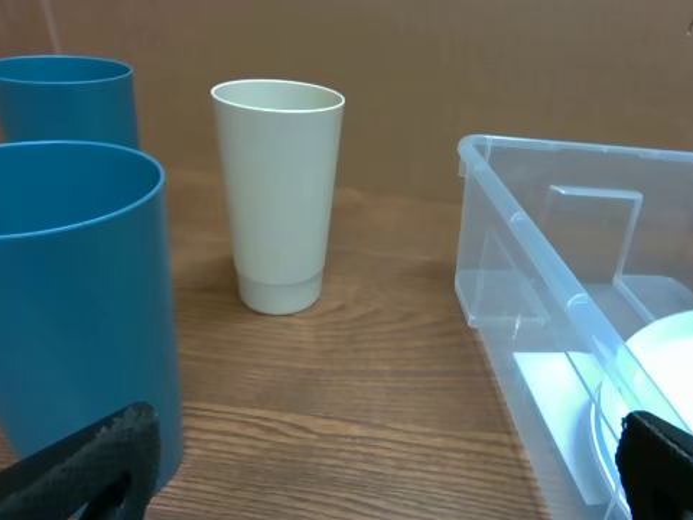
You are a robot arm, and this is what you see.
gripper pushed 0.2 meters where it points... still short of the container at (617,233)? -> yes
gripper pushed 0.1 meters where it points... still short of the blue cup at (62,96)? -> yes
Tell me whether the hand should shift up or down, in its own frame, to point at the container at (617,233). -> down
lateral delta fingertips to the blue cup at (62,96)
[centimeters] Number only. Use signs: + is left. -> 20.6
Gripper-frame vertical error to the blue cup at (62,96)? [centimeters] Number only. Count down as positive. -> -3.7
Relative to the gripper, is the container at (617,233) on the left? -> no
